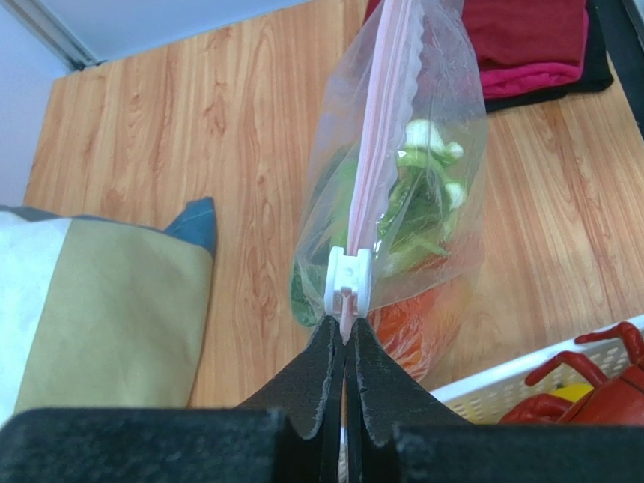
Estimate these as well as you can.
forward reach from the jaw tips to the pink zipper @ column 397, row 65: 64 millimeters
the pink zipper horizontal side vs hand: right
